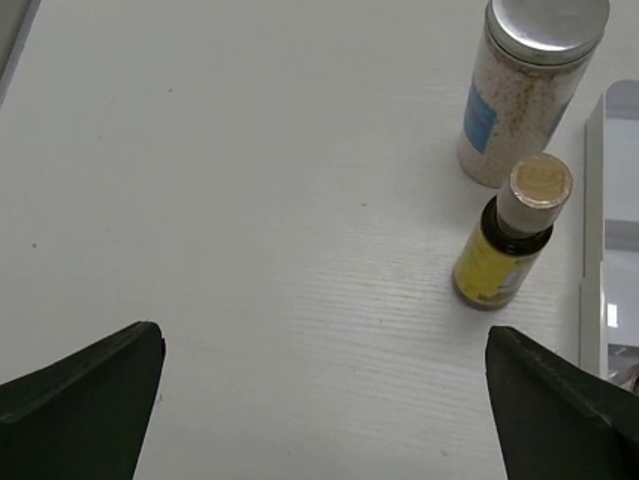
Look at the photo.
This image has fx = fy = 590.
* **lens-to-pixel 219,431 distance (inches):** 14.7
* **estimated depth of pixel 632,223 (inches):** 14.9
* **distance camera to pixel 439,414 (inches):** 14.3
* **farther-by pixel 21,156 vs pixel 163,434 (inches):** 3.4
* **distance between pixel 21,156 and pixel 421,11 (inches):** 13.1
